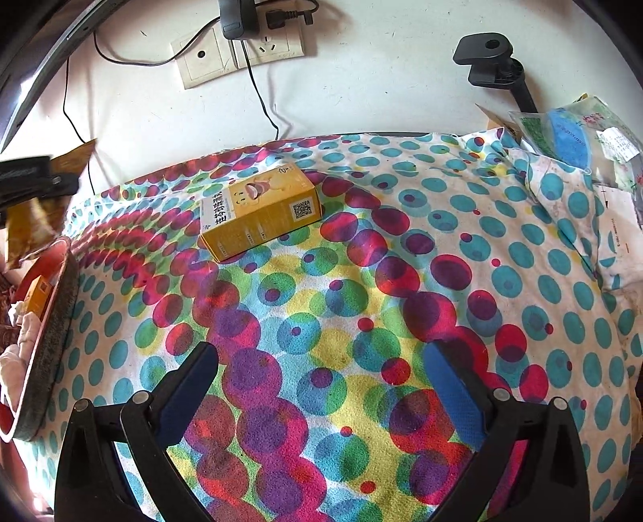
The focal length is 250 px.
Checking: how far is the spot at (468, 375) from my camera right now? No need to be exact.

3 in

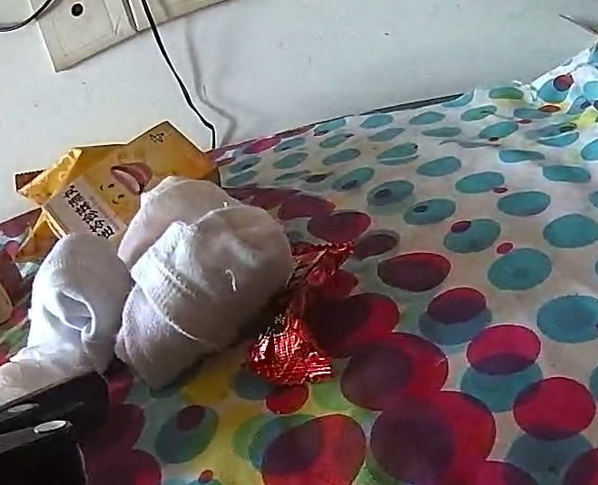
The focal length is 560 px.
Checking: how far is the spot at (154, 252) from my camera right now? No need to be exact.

7 in

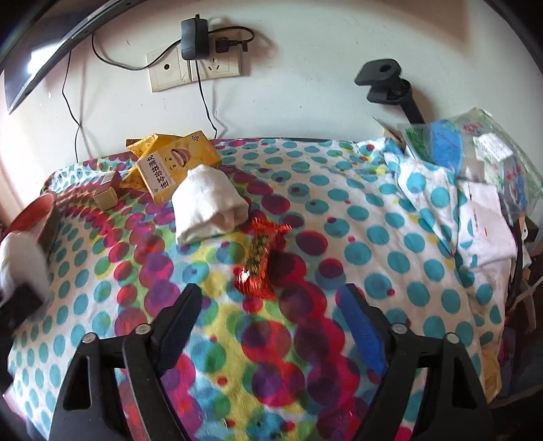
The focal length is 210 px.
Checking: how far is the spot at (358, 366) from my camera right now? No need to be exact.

4 in

